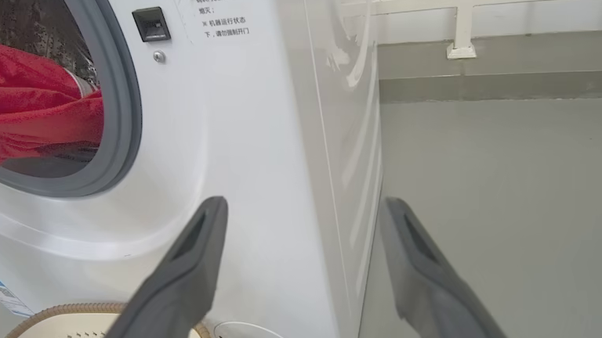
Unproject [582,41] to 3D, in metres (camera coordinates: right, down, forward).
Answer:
(0.651, -0.295, 0.872)

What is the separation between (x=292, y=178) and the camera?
0.892ft

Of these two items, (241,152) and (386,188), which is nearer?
(241,152)

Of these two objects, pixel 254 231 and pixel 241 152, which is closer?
pixel 241 152

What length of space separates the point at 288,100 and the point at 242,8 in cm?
6.0

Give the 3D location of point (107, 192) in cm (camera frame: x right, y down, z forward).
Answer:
(-19.4, 2.4, 37.8)

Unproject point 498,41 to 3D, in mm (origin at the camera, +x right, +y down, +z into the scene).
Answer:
(486, -314, 933)

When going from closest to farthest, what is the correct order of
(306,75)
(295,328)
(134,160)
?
(306,75)
(134,160)
(295,328)

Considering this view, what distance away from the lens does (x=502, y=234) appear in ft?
1.960

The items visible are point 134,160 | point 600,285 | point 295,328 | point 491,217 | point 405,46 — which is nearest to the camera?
point 134,160

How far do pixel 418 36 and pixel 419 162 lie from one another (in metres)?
0.359

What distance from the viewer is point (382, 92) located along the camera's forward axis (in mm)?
892

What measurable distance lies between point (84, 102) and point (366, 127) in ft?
1.020

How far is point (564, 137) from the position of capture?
2.411 feet

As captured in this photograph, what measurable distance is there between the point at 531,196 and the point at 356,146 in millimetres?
395

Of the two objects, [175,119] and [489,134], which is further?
[489,134]

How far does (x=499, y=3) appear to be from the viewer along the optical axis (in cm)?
82.6

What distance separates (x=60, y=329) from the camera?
0.491m

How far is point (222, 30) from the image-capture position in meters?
0.214

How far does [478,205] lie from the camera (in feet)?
2.120

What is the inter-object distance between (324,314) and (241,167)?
0.588ft

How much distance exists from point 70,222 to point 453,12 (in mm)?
866

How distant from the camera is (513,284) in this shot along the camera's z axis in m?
0.533
